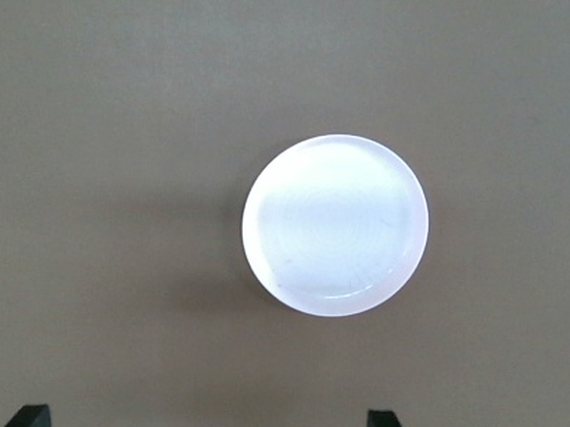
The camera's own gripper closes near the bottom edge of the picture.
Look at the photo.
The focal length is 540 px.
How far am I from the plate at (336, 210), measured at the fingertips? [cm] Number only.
39.7

